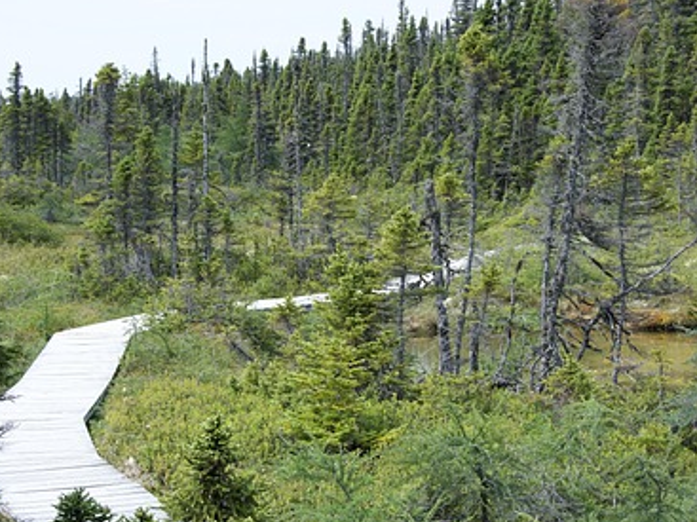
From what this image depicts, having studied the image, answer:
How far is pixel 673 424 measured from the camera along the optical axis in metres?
13.6

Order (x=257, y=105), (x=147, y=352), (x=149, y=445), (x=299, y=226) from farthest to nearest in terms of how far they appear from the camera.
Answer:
(x=257, y=105)
(x=299, y=226)
(x=147, y=352)
(x=149, y=445)

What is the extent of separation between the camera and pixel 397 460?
974 cm

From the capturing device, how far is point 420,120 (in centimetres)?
6060

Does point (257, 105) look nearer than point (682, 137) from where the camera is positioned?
No

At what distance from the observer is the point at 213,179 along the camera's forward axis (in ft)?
131

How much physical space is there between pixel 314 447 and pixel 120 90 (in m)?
31.5

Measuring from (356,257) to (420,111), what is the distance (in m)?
46.5

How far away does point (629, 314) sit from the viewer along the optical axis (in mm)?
30008

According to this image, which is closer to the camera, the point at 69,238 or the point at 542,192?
the point at 542,192

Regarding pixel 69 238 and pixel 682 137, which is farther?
pixel 682 137

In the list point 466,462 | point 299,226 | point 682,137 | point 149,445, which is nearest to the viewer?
point 466,462

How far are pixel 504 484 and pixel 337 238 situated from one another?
66.5ft

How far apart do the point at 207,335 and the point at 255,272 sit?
1244cm

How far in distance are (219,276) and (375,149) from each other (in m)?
47.0

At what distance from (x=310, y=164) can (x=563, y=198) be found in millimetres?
52499

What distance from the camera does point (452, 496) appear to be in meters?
8.71

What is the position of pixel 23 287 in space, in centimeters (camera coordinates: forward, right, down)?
(2472, -913, 77)

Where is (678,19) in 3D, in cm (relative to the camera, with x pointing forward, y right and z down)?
(6942, 2749, -2008)

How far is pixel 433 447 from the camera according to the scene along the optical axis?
8722 millimetres

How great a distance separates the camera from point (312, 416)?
11626 mm

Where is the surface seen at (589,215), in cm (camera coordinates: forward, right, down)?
(1855, 536, -102)

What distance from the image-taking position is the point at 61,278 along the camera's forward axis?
85.6 ft
